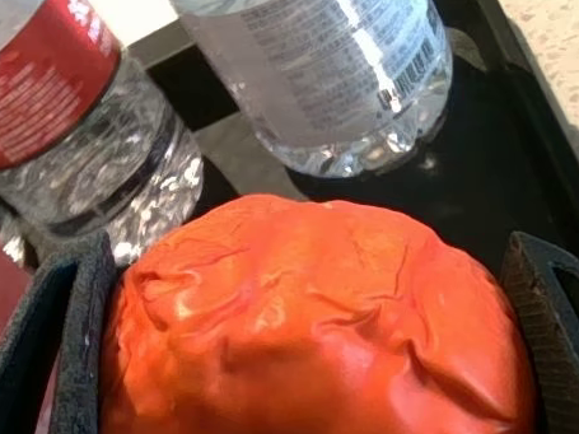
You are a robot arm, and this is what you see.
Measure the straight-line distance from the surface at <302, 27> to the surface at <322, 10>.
Straight line: 0.007 meters.
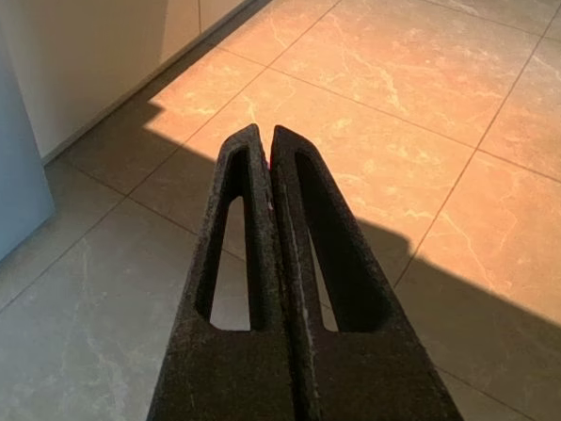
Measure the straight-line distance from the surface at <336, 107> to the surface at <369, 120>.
Straight line: 0.096 meters.
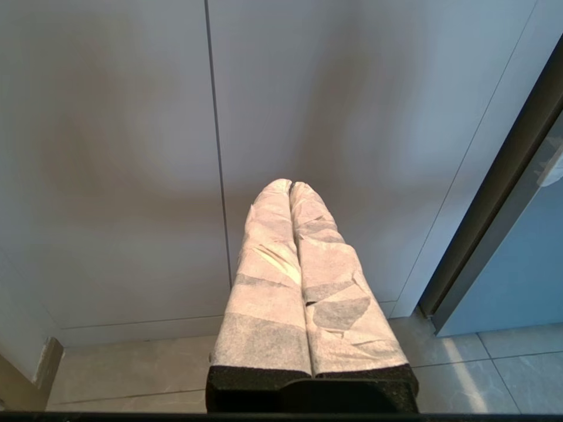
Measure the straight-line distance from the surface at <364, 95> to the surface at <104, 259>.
Straight line: 0.621 meters.
